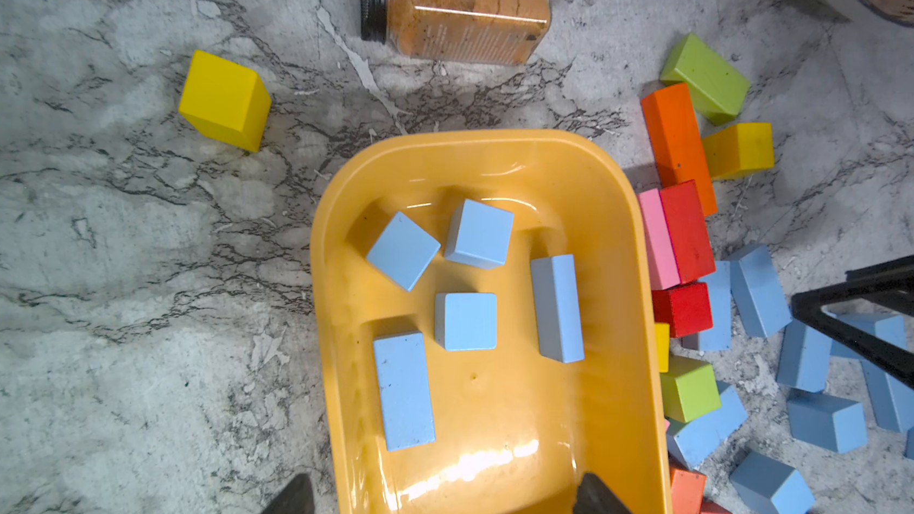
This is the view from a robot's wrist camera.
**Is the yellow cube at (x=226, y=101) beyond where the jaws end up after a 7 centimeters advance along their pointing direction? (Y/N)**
Y

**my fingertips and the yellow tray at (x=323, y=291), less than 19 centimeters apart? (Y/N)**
Y

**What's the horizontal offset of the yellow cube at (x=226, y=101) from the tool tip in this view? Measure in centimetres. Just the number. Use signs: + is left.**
10.3

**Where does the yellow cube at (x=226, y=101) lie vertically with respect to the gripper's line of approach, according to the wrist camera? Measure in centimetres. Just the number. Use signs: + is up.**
8.3

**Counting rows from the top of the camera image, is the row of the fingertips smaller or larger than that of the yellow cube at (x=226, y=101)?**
larger

